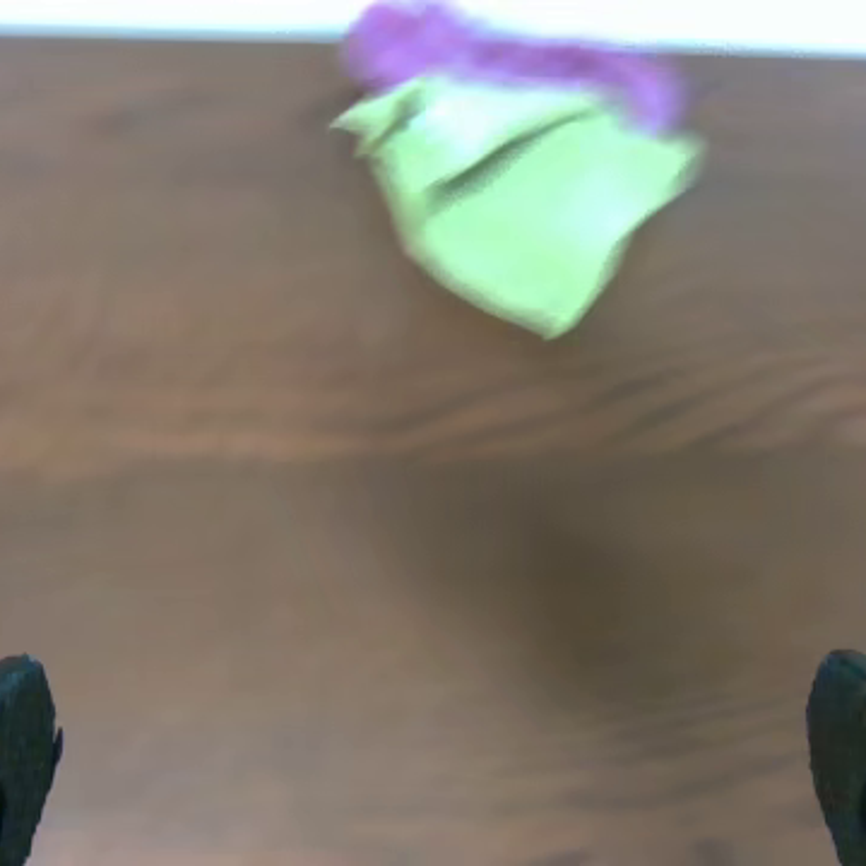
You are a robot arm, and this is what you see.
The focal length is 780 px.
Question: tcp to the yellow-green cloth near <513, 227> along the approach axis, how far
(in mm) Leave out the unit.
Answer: 369

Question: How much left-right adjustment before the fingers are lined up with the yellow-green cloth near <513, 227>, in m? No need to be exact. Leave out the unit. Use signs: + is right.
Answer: 0.05

